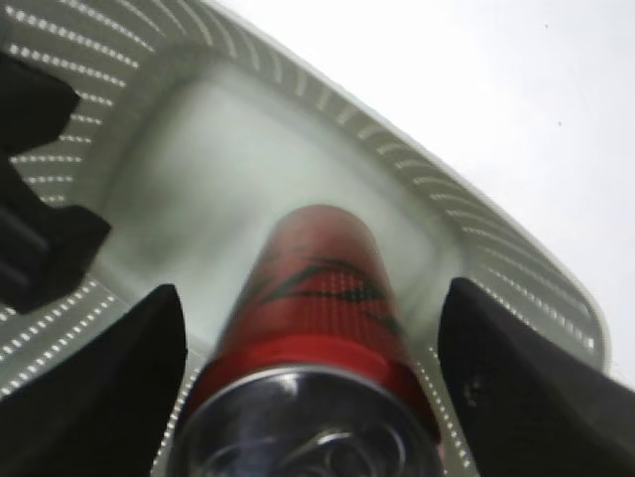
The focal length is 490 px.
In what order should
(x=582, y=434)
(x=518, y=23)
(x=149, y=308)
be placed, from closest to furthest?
(x=582, y=434) < (x=149, y=308) < (x=518, y=23)

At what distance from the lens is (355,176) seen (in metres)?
0.268

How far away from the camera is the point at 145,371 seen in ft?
0.314

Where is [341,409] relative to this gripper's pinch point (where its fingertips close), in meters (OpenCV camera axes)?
(0.005, 0.009, -0.033)

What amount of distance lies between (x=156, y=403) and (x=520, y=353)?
7.2cm

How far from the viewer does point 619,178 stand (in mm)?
266

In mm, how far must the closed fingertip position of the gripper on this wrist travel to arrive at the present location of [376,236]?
157

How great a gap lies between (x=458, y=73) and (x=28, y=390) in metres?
0.244

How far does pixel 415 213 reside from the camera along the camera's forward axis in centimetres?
27.0

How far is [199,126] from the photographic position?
266 millimetres

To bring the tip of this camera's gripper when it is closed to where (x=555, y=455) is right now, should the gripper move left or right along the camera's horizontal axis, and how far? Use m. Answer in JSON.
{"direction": "right", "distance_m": 0.035}

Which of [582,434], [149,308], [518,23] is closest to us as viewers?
[582,434]

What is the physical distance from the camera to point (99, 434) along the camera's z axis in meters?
0.077

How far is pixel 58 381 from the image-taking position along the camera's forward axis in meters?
0.078

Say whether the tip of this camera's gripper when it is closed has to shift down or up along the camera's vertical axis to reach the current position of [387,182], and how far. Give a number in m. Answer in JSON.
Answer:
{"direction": "up", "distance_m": 0.046}

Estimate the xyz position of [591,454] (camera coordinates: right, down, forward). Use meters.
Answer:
(0.034, 0.029, 0.061)

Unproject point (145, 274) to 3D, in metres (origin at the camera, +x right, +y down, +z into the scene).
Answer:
(-0.100, 0.031, 0.280)

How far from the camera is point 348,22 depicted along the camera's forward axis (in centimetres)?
25.9

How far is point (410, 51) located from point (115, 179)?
17.3 cm

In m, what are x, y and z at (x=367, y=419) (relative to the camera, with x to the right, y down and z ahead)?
(0.009, 0.036, 0.088)

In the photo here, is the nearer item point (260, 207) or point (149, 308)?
point (149, 308)

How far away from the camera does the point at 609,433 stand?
0.204 ft

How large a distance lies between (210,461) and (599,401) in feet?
0.212

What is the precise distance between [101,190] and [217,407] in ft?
0.680

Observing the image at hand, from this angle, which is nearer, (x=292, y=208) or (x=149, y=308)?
(x=149, y=308)

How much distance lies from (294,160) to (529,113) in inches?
5.08
